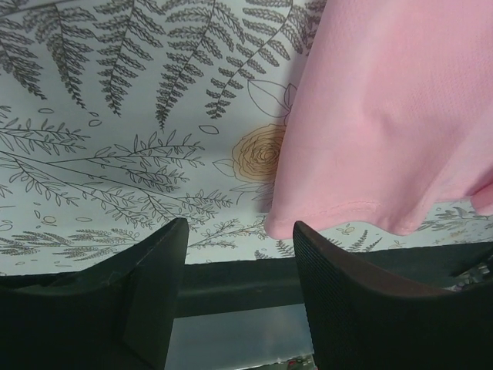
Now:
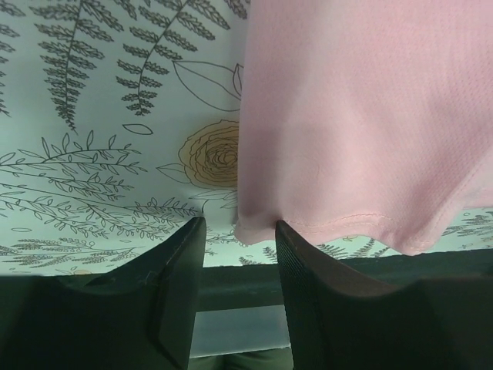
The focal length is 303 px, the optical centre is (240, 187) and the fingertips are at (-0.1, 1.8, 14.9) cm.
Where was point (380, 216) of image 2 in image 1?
[377, 203]
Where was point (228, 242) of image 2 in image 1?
[249, 234]
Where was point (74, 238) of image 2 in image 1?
[124, 229]
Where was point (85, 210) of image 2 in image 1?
[143, 200]
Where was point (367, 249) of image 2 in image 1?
[360, 243]
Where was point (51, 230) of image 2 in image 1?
[108, 220]
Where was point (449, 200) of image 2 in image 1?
[432, 185]
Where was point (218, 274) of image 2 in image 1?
[230, 269]
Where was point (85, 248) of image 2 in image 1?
[129, 240]
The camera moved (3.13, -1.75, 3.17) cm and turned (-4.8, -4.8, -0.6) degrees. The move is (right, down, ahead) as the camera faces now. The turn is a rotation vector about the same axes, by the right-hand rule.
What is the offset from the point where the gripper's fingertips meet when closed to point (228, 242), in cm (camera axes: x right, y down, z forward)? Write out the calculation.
Match in image 1: (249, 234)
Lens distortion: small
With the camera's turn undone = (249, 234) rotated by (4.8, 4.8, 0.6) degrees = (274, 209)
Parallax in x = 274 - 228 = 46 px
Pixels from centre = 274 - 240 = 34 px
Depth = (focal length * move right - pixels from centre * move ahead) / parallax = (303 * 3.13 - 34 * 3.17) / 46 = (948.39 - 107.78) / 46 = 840.61 / 46 = 18.3 cm
Right of the camera = (x - centre x) * depth / focal length = (228 - 240) * 18.3 / 303 = -0.7 cm
Down from the camera = (y - centre y) * depth / focal length = (242 - 187) * 18.3 / 303 = 3.3 cm
Offset = (right, down, depth) - fingertips = (-0.7, 3.3, 18.3) - (-0.1, 1.8, 14.9) = (-0.6, 1.5, 3.4) cm
Is that point where the fingertips would close? no
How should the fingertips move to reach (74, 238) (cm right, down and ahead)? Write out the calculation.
Match in image 1: (124, 229)
Lens distortion: small
With the camera's turn undone = (124, 229) rotated by (4.8, 4.8, 0.6) degrees = (153, 202)
Parallax in x = 153 - 74 = 79 px
Pixels from centre = 153 - 240 = -87 px
Depth = (focal length * move right - pixels from centre * move ahead) / parallax = (303 * 3.13 - (-87) * 3.17) / 79 = (948.39 - (-275.79)) / 79 = 1224.18 / 79 = 15.5 cm
Right of the camera = (x - centre x) * depth / focal length = (74 - 240) * 15.5 / 303 = -8.5 cm
Down from the camera = (y - centre y) * depth / focal length = (238 - 187) * 15.5 / 303 = 2.6 cm
Offset = (right, down, depth) - fingertips = (-8.5, 2.6, 15.5) - (-0.1, 1.8, 14.9) = (-8.4, 0.8, 0.6) cm
Is that point where the fingertips would close? no
